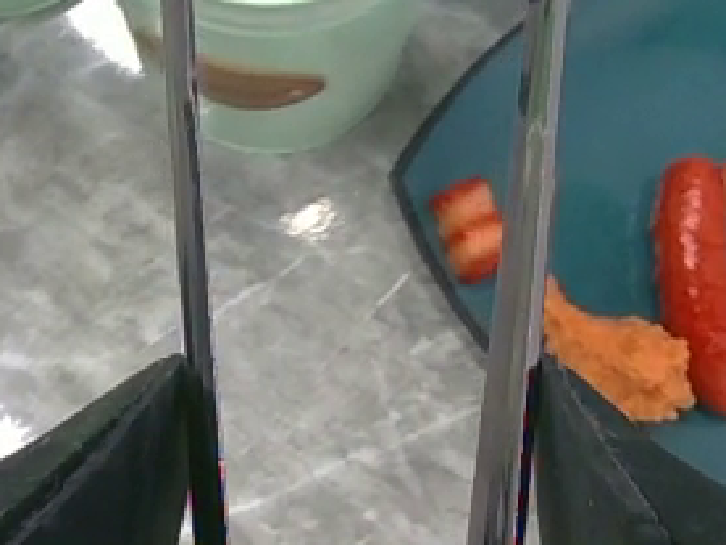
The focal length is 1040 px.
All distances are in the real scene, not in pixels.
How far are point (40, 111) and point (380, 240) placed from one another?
0.136 m

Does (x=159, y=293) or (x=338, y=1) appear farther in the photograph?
(x=159, y=293)

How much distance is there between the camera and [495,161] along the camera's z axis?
38.2 centimetres

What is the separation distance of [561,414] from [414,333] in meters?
0.269

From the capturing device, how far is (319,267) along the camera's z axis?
15.45 inches

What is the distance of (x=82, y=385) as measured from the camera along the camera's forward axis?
0.381 meters

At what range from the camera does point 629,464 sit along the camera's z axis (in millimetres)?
102

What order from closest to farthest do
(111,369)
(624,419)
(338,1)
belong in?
(624,419)
(338,1)
(111,369)

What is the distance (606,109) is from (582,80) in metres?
0.014

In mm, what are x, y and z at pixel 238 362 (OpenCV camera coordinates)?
(-46, 33, 386)

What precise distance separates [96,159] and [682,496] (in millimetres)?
329

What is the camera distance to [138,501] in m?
0.121

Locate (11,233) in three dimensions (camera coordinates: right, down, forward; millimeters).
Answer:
(-129, -15, 384)

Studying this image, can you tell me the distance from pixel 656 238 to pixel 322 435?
0.468 ft

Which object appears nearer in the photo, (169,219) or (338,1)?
(338,1)

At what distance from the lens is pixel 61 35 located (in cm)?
39.4

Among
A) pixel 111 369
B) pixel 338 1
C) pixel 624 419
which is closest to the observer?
pixel 624 419

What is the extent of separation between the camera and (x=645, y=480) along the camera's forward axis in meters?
0.098

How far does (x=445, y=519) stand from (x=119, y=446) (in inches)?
11.34

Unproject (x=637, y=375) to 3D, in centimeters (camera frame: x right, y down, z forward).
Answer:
(9.2, 3.4, 34.6)

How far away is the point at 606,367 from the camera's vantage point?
35.4cm

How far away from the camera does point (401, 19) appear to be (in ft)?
0.990

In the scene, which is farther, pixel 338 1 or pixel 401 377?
pixel 401 377
